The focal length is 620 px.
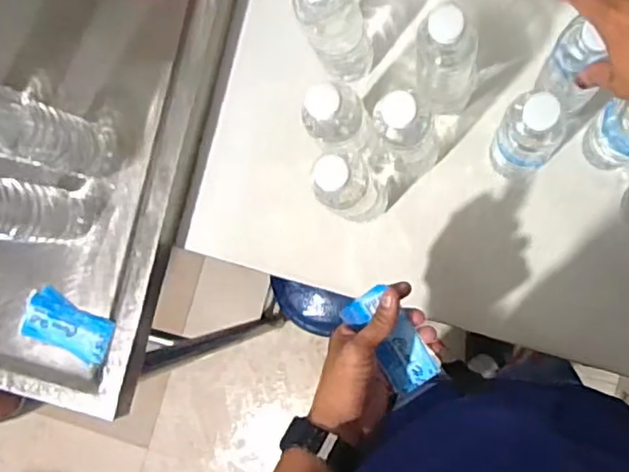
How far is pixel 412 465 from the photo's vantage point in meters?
0.463

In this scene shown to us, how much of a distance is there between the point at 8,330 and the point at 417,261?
48.6cm

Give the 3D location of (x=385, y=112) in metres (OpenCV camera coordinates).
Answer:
(0.066, -0.106, 0.553)

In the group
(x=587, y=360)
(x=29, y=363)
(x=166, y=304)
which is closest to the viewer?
(x=587, y=360)

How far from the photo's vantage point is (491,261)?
27.90 inches

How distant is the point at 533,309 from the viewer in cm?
69.6

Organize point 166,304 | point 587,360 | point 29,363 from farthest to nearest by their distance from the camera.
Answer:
point 166,304
point 29,363
point 587,360

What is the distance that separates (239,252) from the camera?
769mm

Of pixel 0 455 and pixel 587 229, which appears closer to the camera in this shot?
pixel 587 229

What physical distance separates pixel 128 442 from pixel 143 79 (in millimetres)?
1090

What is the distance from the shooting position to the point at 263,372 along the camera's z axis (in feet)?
5.188

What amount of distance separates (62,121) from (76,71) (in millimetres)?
114

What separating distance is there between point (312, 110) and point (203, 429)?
47.82 inches

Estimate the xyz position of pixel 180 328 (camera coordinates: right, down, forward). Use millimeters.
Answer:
(-315, 233, 1588)

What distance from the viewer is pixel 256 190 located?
0.770 meters

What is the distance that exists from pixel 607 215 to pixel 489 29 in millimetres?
261

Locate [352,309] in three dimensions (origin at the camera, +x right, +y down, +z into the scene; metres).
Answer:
(0.040, 0.072, 0.596)

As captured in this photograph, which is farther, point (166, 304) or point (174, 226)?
point (166, 304)

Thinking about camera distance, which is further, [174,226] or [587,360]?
[174,226]

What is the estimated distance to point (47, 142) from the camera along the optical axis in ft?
2.270

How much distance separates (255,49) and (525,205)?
1.192 ft

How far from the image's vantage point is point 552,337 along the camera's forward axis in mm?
691

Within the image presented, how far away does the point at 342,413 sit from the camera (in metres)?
0.536
